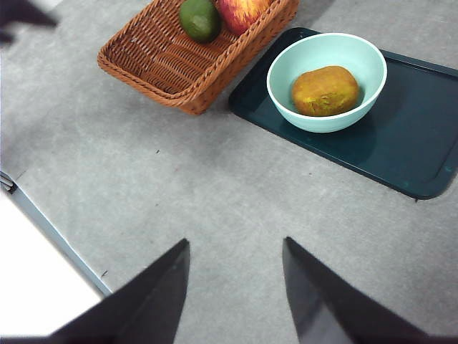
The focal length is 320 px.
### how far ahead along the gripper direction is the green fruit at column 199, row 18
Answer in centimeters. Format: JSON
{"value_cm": 39.3}

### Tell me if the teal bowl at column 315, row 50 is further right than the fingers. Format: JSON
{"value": true}

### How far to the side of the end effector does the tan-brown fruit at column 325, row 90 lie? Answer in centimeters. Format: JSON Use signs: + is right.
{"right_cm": 9.6}

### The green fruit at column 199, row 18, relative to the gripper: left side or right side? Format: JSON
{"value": "left"}

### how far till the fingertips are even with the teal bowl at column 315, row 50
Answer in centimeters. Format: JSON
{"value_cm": 29.7}

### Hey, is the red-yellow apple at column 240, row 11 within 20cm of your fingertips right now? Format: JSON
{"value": false}

